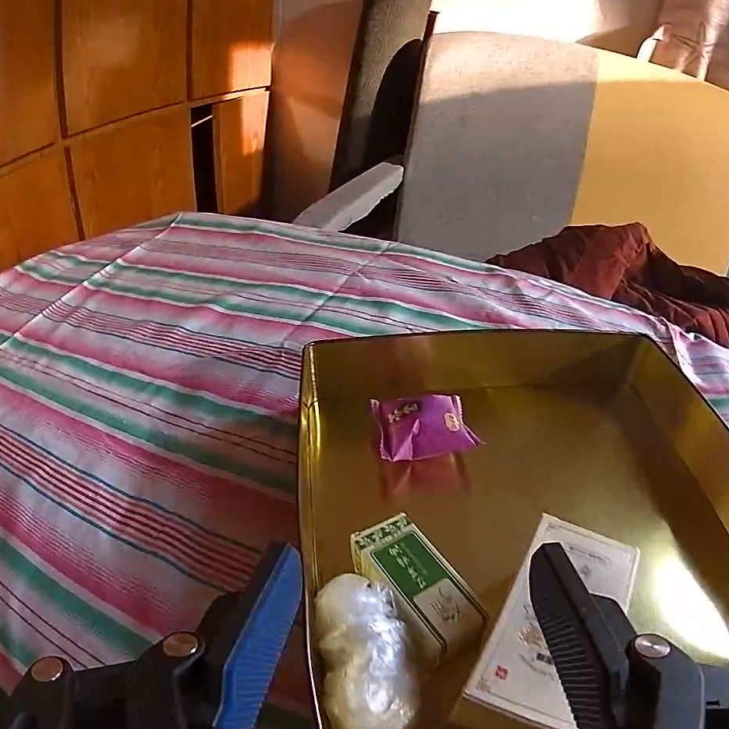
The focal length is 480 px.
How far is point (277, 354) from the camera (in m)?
0.39
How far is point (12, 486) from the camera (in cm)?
25.8
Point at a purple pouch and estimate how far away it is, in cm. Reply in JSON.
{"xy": [422, 425], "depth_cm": 30.0}
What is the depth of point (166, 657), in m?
0.07
